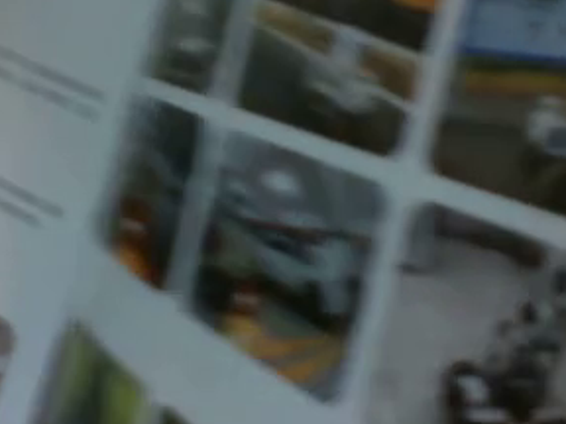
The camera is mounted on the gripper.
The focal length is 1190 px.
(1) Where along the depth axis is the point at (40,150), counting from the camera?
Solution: 27.9 cm.
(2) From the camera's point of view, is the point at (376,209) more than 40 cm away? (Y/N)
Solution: N.
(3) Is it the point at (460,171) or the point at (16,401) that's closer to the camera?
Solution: The point at (460,171).
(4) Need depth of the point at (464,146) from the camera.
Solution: 20.2 cm.
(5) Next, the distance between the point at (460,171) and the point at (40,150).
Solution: 11.6 cm.
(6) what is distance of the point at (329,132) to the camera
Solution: 22.2 cm.
